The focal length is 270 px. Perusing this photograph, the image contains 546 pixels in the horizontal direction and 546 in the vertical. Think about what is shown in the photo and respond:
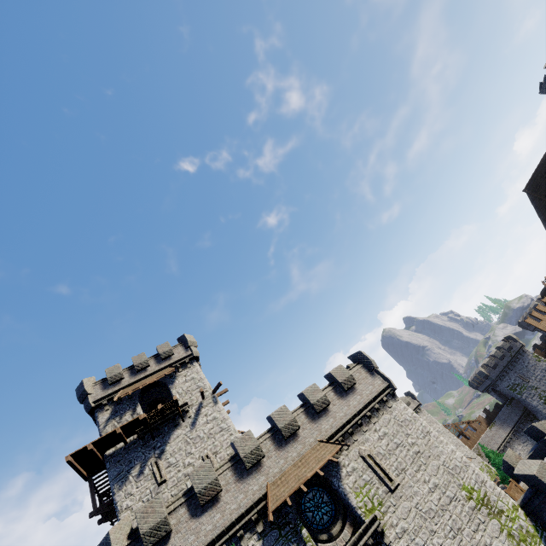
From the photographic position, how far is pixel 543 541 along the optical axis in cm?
1514

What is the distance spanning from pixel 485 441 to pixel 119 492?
6136cm

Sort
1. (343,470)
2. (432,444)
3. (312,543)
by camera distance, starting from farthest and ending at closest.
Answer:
(432,444)
(343,470)
(312,543)

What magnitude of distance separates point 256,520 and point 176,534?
14.0 ft

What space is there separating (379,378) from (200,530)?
15732 millimetres

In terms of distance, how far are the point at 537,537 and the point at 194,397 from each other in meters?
25.3

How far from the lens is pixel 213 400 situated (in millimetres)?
26406

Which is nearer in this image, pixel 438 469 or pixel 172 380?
pixel 438 469

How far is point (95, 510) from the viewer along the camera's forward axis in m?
20.8

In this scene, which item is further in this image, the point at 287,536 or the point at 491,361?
the point at 491,361

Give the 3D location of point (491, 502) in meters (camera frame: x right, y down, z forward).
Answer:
(13.20, 13.82, 16.47)

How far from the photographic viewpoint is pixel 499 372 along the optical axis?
184 feet

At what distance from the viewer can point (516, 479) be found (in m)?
21.2

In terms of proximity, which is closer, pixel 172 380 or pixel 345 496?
pixel 345 496

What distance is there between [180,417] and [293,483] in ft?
43.4

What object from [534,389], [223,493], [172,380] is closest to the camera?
[223,493]

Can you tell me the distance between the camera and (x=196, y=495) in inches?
609

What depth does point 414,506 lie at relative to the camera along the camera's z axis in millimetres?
16156

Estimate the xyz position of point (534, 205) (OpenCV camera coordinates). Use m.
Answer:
(34.63, -8.98, 36.16)

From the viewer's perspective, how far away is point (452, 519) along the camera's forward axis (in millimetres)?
15750

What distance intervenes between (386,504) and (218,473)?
33.4ft

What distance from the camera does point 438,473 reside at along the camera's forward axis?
17.5 meters

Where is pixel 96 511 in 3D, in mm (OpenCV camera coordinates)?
(-13420, 18165, 20797)
